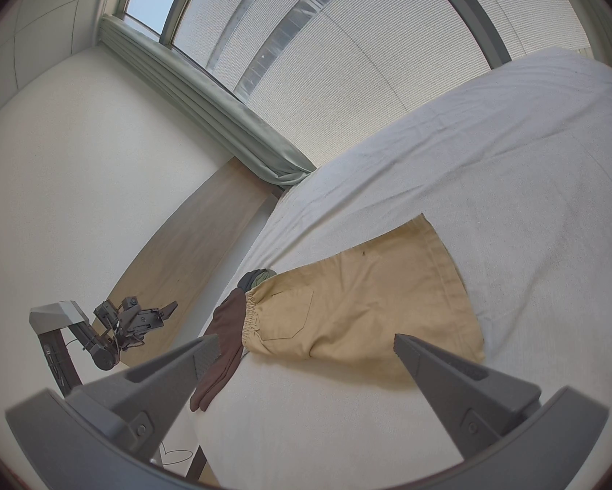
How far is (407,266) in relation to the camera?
0.893 feet

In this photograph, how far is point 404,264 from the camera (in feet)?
0.91

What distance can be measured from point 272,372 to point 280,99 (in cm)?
138.0

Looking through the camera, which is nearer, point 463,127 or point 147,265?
point 463,127

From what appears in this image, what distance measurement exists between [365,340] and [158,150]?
1.48 metres

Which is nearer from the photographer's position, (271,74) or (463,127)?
(463,127)

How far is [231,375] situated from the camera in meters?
0.44

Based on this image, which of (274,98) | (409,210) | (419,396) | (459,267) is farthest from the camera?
(274,98)

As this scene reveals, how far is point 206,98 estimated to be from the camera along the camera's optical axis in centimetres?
95.2

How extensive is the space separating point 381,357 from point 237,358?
41.6 centimetres

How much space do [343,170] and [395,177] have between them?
0.39 m

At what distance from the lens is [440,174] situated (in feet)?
1.16

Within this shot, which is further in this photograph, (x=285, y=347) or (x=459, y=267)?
(x=285, y=347)

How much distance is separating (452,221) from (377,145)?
62.4 cm

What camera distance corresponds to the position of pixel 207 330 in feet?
1.92

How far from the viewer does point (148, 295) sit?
74.8 cm

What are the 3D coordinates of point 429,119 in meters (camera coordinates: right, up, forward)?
(0.463, 0.465, 0.542)

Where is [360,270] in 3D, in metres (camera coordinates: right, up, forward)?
(0.100, -0.046, 0.336)

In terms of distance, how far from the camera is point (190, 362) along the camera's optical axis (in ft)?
0.21

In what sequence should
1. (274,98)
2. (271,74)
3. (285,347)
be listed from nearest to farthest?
(285,347), (271,74), (274,98)

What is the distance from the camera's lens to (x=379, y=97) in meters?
0.84

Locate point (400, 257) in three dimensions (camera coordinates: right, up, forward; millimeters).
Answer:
(157, -20, 293)

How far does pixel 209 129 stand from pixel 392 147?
1214 millimetres
